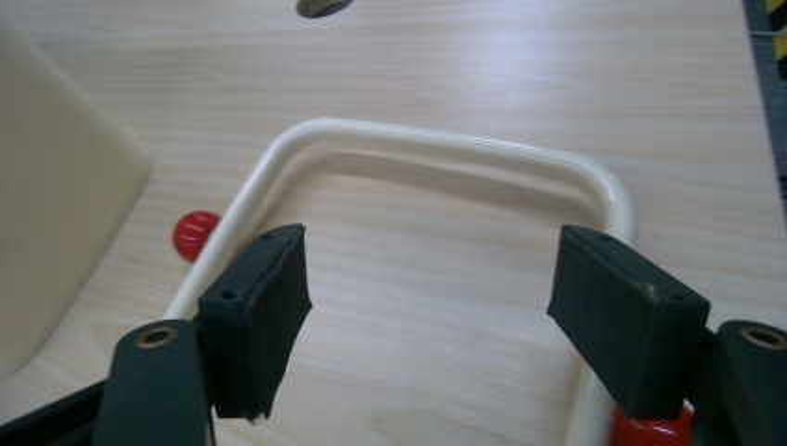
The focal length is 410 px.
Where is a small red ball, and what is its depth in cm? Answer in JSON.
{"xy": [193, 231], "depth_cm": 18.1}
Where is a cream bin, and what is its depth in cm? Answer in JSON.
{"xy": [56, 186], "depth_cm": 19.0}
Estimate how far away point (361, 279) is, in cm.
17.3
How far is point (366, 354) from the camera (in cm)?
15.6
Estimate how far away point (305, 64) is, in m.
0.264
